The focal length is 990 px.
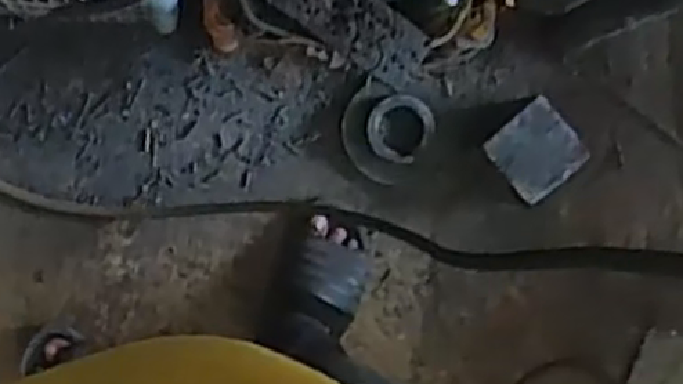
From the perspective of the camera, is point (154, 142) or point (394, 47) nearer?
point (394, 47)

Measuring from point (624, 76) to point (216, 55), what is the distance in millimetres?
515

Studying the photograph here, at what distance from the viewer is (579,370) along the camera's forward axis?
1307 millimetres

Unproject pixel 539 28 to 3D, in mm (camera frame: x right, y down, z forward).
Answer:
(243, -202, 1254)

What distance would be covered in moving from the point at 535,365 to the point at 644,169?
0.942 ft

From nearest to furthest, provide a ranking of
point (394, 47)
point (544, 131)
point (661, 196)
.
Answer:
point (394, 47), point (544, 131), point (661, 196)

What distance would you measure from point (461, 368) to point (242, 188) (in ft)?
1.19

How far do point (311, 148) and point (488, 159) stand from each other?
0.718ft

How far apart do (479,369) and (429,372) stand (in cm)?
6.6

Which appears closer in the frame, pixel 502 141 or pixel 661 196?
pixel 502 141

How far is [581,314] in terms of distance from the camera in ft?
4.30

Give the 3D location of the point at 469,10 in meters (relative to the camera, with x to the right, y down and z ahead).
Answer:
(0.145, -0.208, 1.152)

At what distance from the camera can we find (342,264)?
48.47 inches

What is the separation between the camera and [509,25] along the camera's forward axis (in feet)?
4.12

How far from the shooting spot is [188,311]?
1.25 m

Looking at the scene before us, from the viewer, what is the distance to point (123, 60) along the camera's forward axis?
1213 mm

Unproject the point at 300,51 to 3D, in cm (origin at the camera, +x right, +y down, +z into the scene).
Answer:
(-5.1, -17.5, 124.0)

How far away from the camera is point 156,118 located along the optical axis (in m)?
1.22

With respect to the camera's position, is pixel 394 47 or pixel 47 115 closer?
pixel 394 47

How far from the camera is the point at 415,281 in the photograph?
4.208ft

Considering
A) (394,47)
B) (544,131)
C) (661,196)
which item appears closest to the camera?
(394,47)

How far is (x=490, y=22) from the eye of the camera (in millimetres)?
1154

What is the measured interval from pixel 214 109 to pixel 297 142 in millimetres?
112
